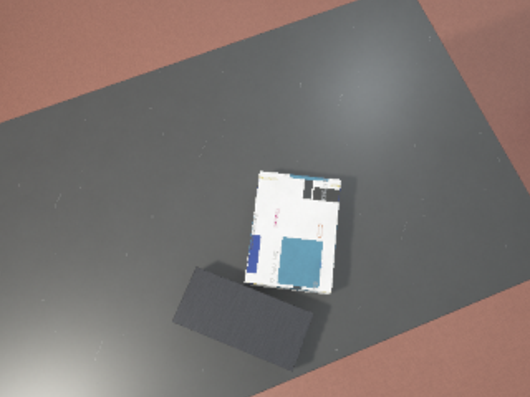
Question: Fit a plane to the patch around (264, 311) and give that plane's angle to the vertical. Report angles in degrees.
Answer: roughly 90 degrees

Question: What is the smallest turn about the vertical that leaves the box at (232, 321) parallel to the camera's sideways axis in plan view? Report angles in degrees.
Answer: roughly 22 degrees

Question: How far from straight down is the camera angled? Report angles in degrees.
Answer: roughly 17 degrees

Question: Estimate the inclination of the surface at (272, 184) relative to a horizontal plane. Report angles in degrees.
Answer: roughly 0 degrees

